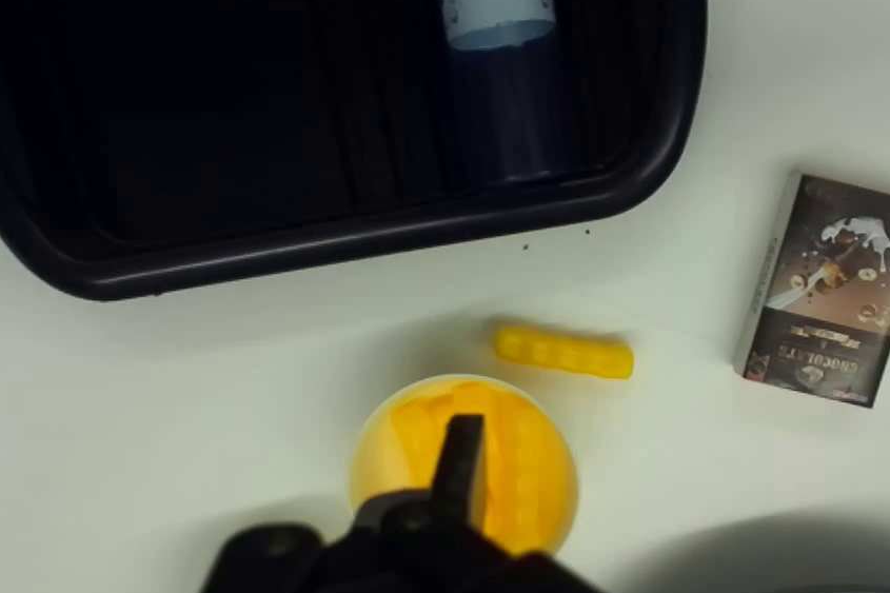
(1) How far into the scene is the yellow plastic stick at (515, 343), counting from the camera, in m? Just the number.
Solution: 0.284
